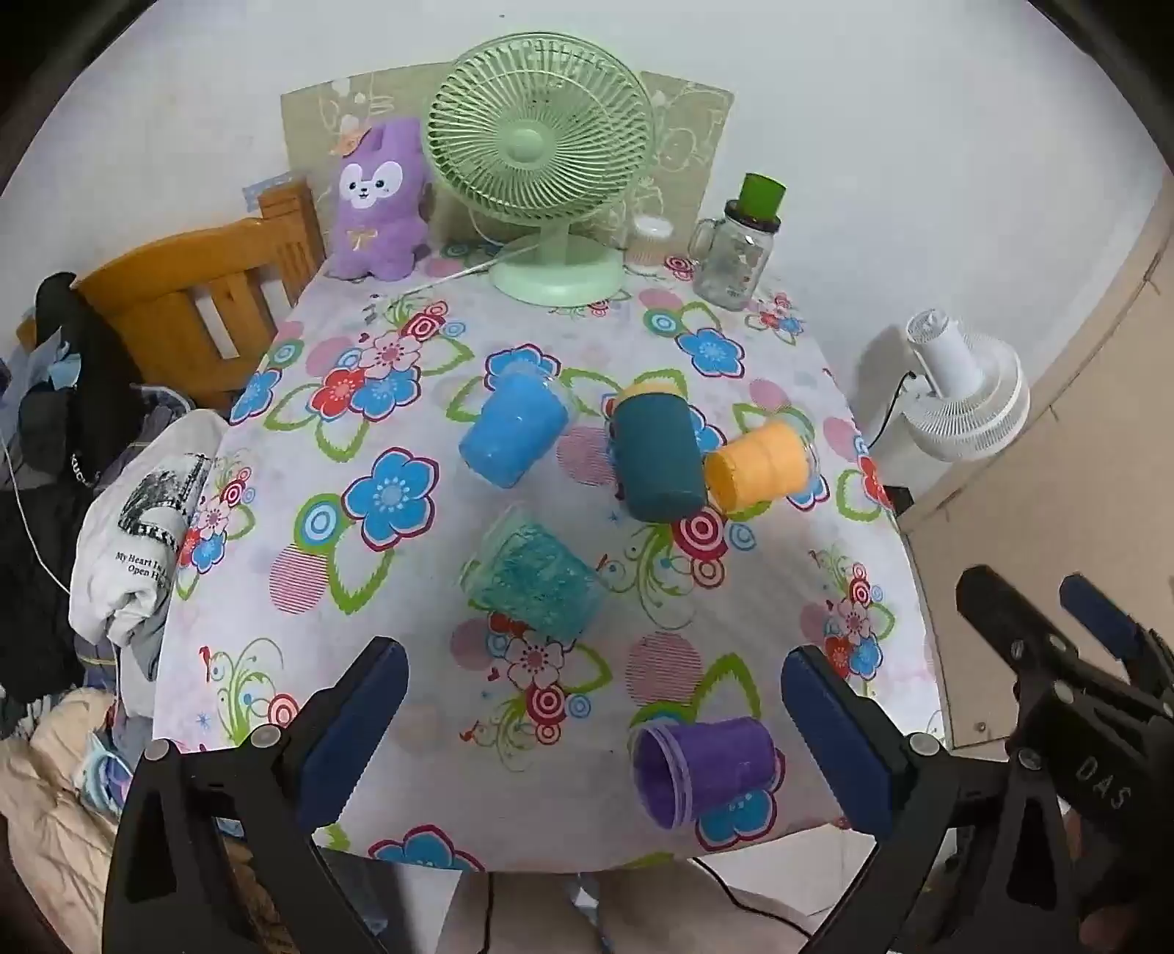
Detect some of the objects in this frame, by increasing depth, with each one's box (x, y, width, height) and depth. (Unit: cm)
- purple plastic cup: [632, 717, 144, 113]; 20.9 cm
- blue plastic cup: [459, 361, 114, 127]; 33.3 cm
- orange plastic cup: [704, 420, 107, 94]; 34.1 cm
- purple plush toy: [327, 118, 102, 163]; 42.8 cm
- glass mason jar mug: [688, 200, 92, 111]; 47.1 cm
- small white jar: [624, 214, 49, 61]; 50.5 cm

